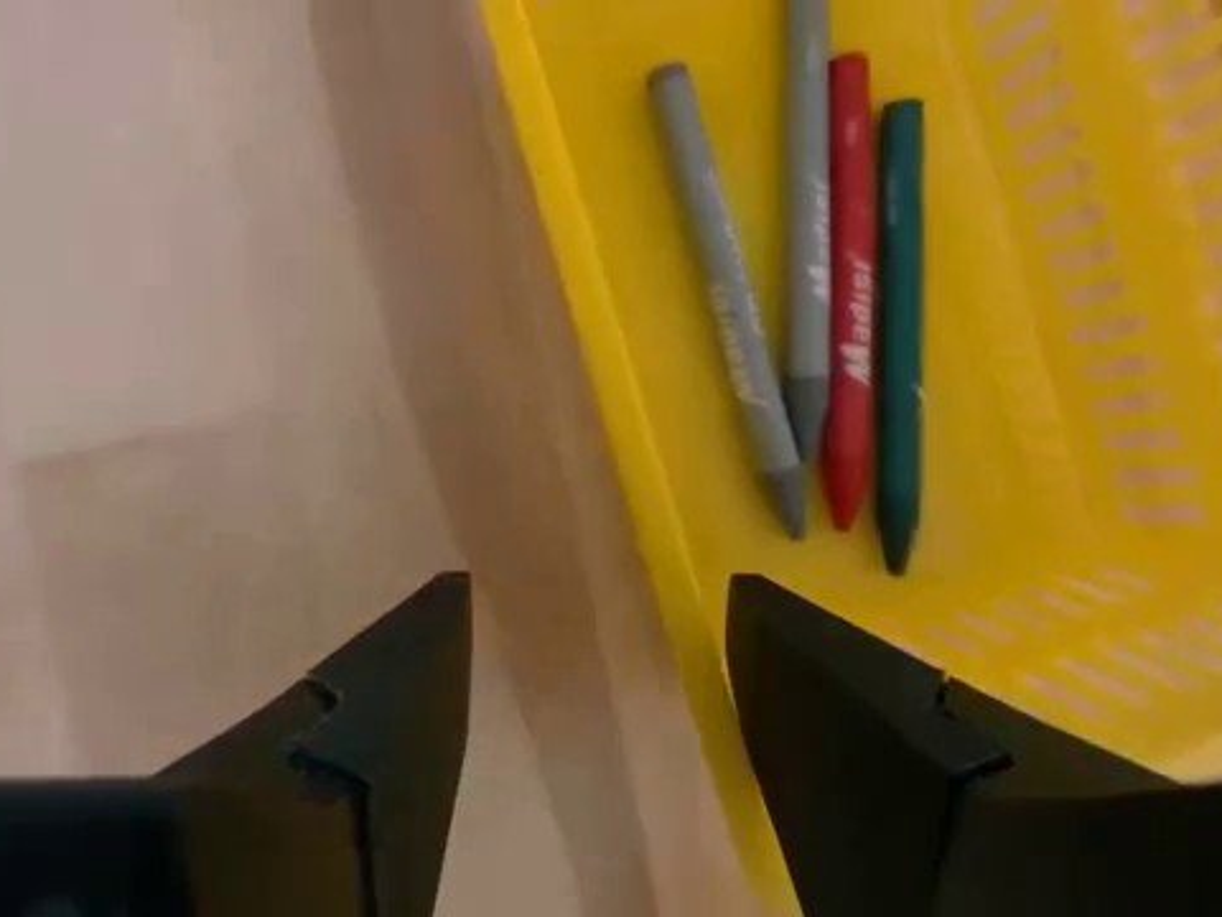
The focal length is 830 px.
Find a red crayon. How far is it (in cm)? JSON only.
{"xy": [846, 459], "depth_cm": 14.7}
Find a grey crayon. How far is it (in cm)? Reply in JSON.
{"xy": [709, 227], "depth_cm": 14.6}
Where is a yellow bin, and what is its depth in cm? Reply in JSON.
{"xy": [1129, 589], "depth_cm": 14.4}
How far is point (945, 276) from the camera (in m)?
0.158
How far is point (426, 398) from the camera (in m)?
0.146
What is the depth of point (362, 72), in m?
0.147
